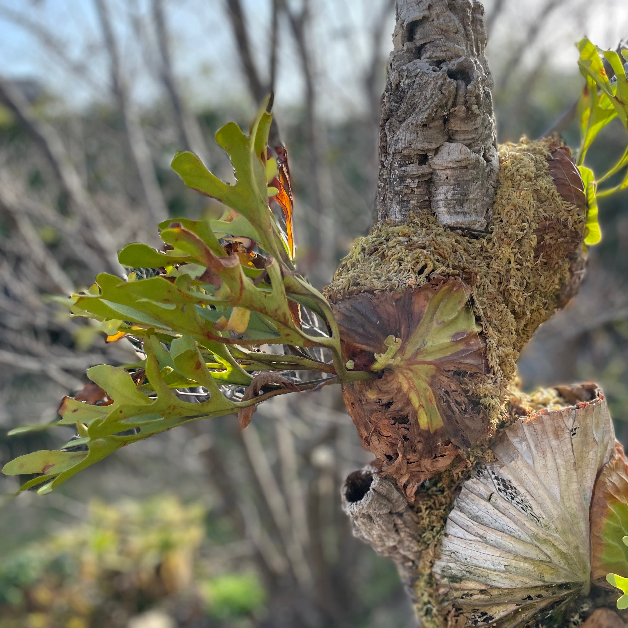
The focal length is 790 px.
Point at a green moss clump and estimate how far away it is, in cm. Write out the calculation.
Location: (484, 261)
Opposite edges: (333, 301), (585, 213)
Size in pixels = sqrt((585 - 333)**2 + (301 - 213)**2) = 267 px
Real size ~ 25.4 cm
Distance = focal length * real size / size in pixels = 790 * 25.4 / 267 = 75.2 cm
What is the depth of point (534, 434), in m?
0.732
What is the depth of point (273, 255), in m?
0.690
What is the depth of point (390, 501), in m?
0.760
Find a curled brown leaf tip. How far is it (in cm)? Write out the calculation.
Location: (255, 390)
Opposite edges: (237, 416), (281, 375)
Size in pixels = sqrt((281 - 237)**2 + (416 - 375)**2) = 60 px
Real size ~ 5.2 cm
Distance = focal length * real size / size in pixels = 790 * 5.2 / 60 = 68.5 cm
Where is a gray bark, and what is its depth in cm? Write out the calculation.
Location: (384, 520)
Opposite edges: (355, 471), (414, 600)
Size in pixels = sqrt((414 - 355)**2 + (600 - 471)**2) = 142 px
Real size ~ 13.9 cm
Distance = focal length * real size / size in pixels = 790 * 13.9 / 142 = 77.3 cm
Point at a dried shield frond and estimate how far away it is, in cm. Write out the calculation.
Location: (414, 377)
Opposite edges: (411, 290), (412, 497)
Size in pixels = sqrt((412 - 411)**2 + (497 - 290)**2) = 207 px
Real size ~ 18.4 cm
Distance = focal length * real size / size in pixels = 790 * 18.4 / 207 = 70.2 cm
